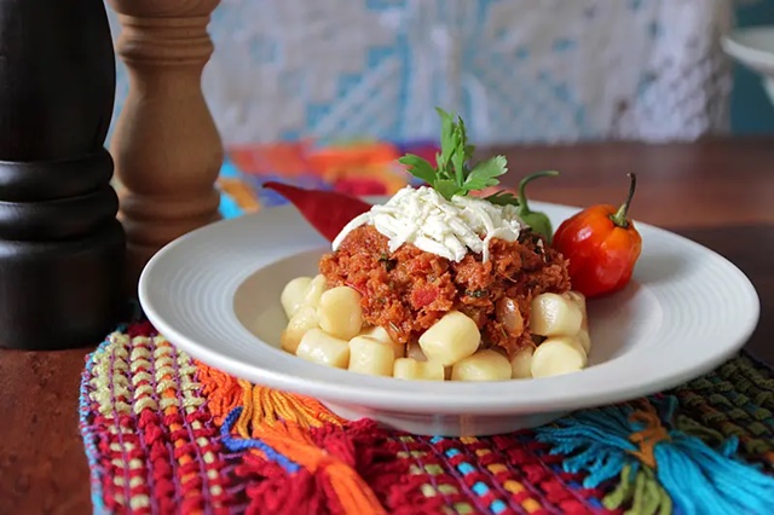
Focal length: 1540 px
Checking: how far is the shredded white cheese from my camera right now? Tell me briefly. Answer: 25.3 inches from the camera.
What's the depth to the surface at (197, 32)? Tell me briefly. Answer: 29.2 inches from the camera.
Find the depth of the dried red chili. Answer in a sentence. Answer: I'd estimate 29.9 inches.
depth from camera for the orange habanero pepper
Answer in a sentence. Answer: I'd say 27.2 inches.
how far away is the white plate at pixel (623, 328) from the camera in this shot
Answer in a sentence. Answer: Its depth is about 27.0 inches.
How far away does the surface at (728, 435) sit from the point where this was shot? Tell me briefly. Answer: Maybe 23.6 inches.
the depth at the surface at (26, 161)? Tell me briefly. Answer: Maybe 26.1 inches.
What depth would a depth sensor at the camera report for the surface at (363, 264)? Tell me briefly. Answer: Estimated at 25.9 inches.
